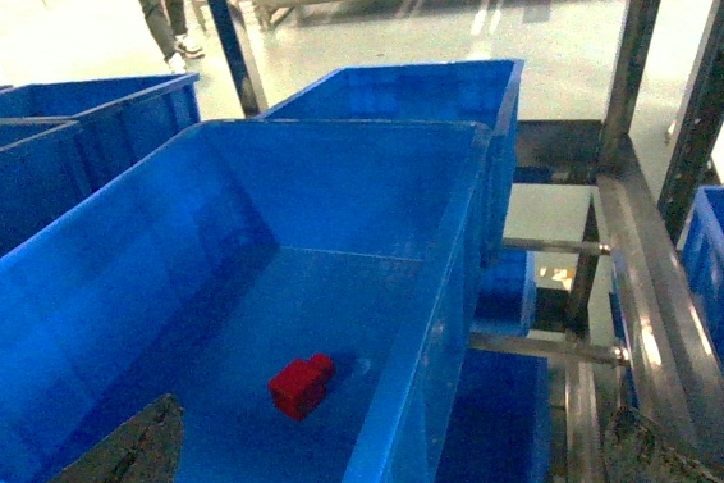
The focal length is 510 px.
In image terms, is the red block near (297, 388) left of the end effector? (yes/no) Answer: yes
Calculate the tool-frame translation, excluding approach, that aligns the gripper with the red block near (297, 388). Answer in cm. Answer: 5.4 centimeters left and 20.9 centimeters down
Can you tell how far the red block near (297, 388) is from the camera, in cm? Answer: 42.8 centimeters
